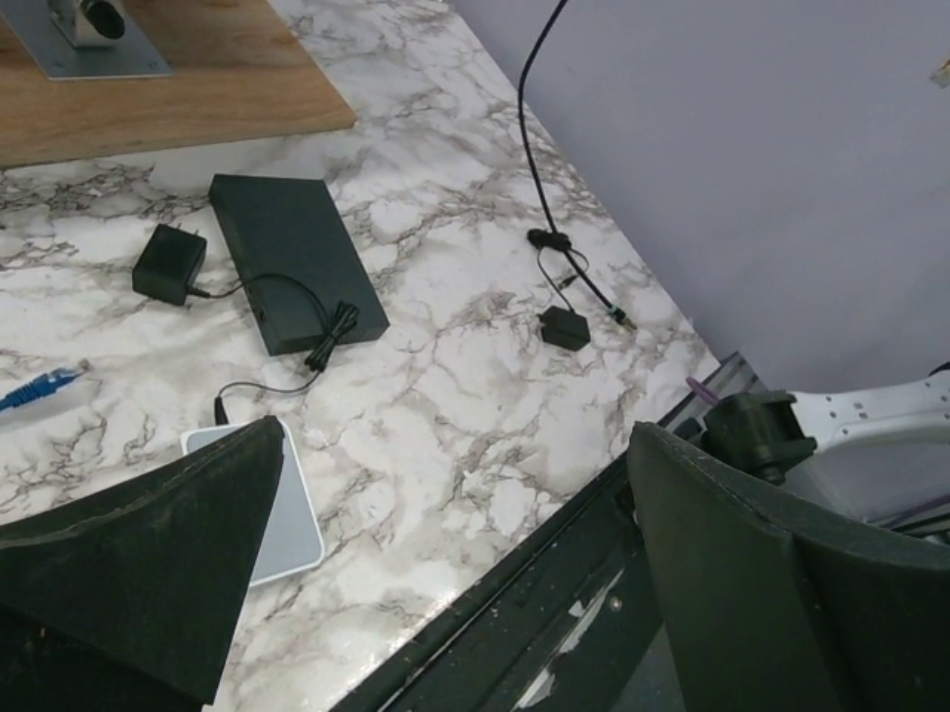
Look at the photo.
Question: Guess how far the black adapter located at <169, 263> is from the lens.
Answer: 15.9 in from the camera.

